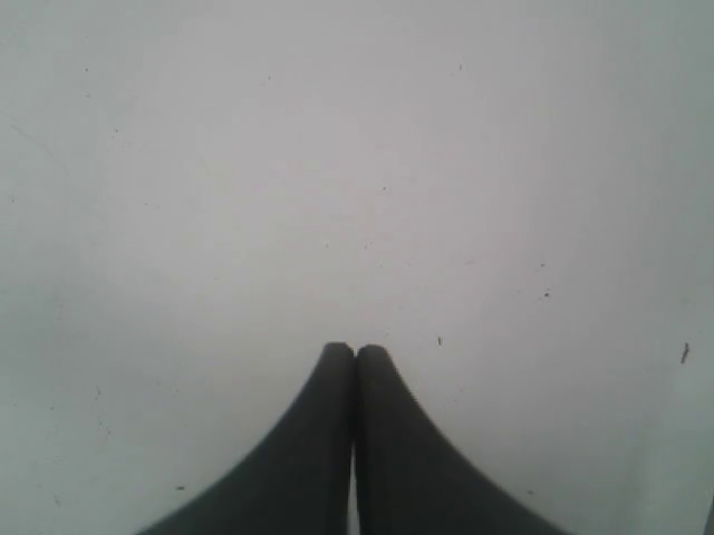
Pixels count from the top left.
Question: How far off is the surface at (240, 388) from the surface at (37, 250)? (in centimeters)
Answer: 14 cm

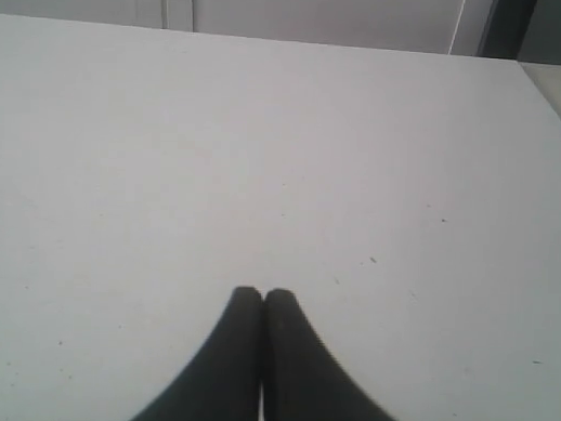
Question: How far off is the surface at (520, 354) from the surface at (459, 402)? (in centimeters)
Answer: 5 cm

